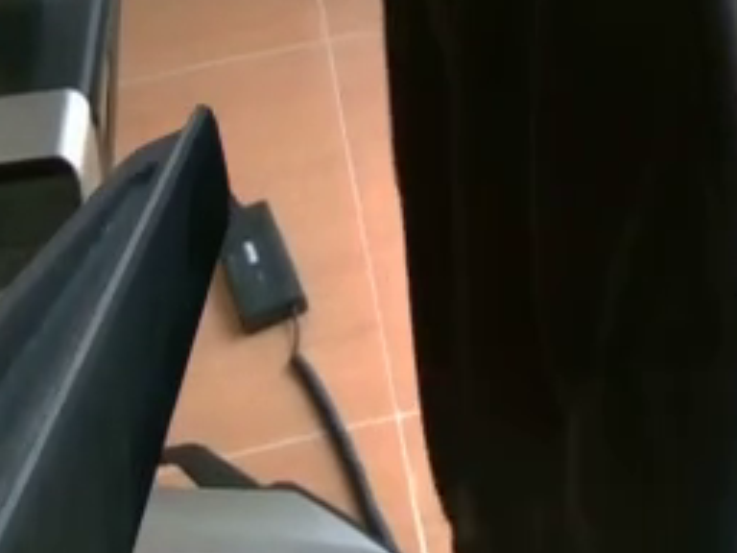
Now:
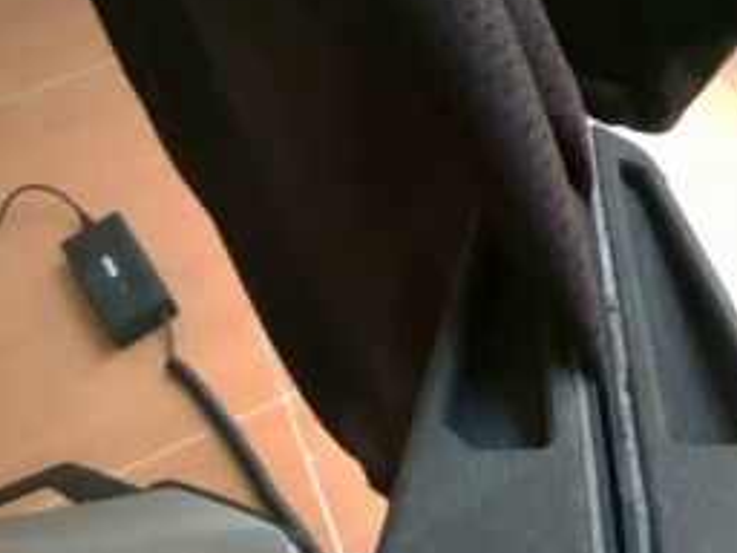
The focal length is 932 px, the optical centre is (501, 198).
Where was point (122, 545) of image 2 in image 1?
[241, 539]
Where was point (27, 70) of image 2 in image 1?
[201, 46]
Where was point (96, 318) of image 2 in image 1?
[230, 301]
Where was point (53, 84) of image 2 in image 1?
[223, 64]
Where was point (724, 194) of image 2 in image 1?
out of view
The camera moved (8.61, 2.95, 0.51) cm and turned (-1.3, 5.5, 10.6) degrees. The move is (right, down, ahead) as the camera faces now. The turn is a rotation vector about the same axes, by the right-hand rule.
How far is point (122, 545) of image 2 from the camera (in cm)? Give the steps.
In image 1: (241, 539)
Lens distortion: small
Without the rotation = (241, 539) rotated by (1.3, -5.5, -10.6) degrees = (213, 576)
Shift in x = 213 - 122 = 91 px
Pixels from centre = 213 - 501 = -288 px
Depth = (focal length * move right - pixels from centre * move ahead) / shift = (932 * 8.61 - (-288) * 0.51) / 91 = (8024.52 - (-146.88)) / 91 = 8171.4 / 91 = 89.8 cm
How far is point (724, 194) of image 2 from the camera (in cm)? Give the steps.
In image 1: out of view, so can't triangulate
Depth by eye: about 134.8 cm
